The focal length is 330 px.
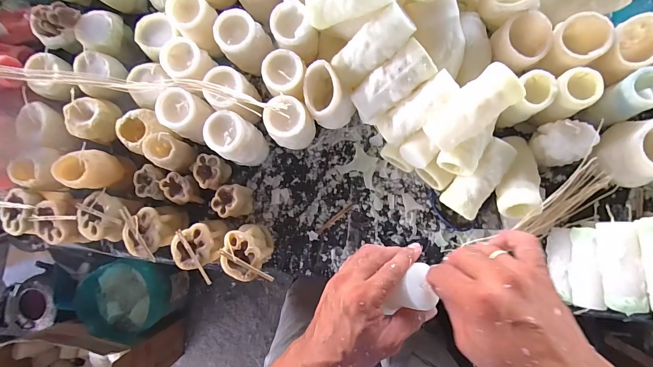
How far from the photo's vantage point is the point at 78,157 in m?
0.491

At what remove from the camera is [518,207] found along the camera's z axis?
455mm

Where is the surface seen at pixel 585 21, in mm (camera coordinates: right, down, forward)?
(341, -213, 438)

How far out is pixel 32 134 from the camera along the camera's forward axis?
53.2 centimetres

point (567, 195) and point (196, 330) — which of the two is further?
point (196, 330)

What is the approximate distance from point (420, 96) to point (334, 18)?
6.01 inches

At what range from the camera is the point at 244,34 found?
1.553ft

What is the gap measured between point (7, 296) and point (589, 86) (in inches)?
67.01

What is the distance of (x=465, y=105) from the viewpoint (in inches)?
15.56

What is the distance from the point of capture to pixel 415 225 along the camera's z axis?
0.522 metres

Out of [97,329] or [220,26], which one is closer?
[220,26]

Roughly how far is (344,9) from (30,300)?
55.89 inches

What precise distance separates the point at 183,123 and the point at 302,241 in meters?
0.253

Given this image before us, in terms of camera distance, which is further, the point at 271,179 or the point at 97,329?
the point at 97,329

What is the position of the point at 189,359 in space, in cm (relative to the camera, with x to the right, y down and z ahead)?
(-50.0, 64.3, 121.3)

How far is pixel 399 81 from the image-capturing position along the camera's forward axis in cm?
43.7

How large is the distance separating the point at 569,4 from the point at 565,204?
276 millimetres

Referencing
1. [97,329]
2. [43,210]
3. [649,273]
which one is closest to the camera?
[649,273]

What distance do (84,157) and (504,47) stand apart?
0.614 metres

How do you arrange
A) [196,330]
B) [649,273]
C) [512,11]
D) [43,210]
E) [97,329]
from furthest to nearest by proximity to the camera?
[196,330] > [97,329] > [43,210] > [512,11] > [649,273]

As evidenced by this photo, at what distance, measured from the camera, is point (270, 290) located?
121.0cm

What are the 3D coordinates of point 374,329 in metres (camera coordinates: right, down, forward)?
(0.042, 0.129, 0.294)

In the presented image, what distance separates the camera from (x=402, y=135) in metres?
0.457
